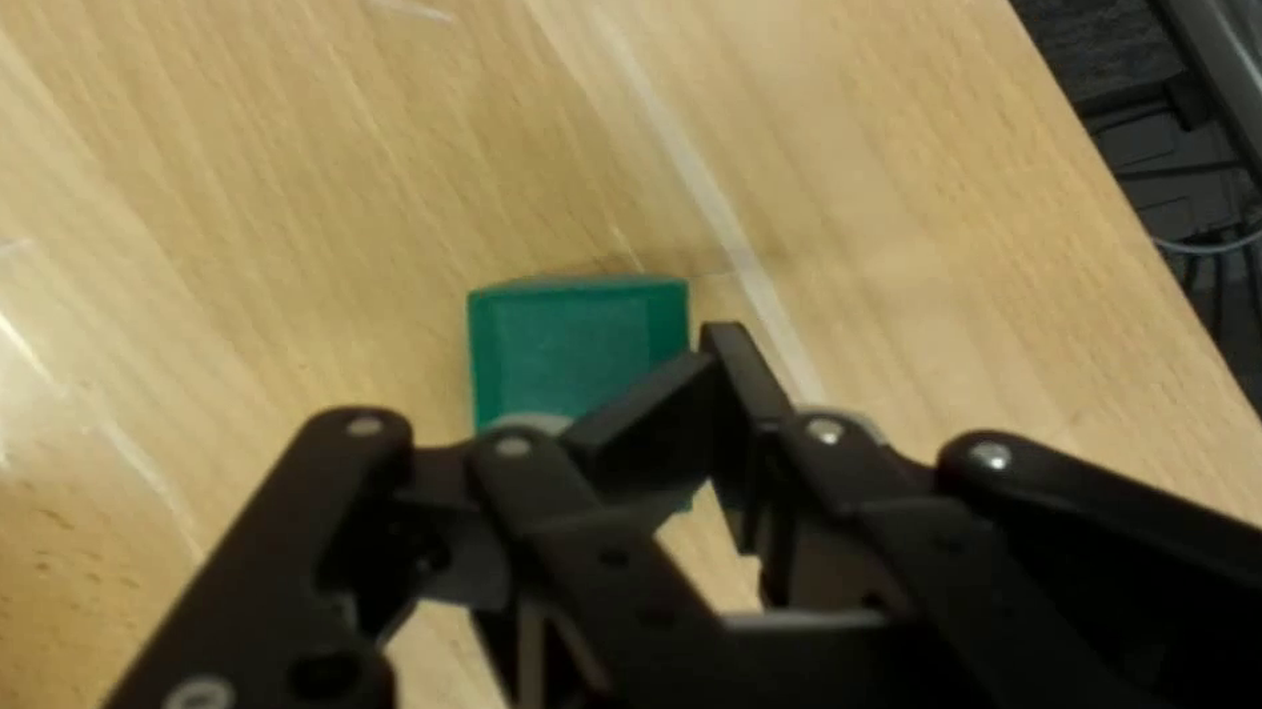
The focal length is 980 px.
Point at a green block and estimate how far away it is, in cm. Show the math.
Position in the image: (571, 336)
Endpoints: (469, 357), (687, 343)
Size in the image = sqrt((687 - 469)^2 + (357 - 343)^2) = 218 px
True size ≈ 3.8 cm
Depth = focal length * true size / size in the image = 980 * 3.8 / 218 = 17.1 cm
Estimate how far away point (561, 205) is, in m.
0.19
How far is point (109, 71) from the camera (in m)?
0.19
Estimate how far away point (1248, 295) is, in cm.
97.2
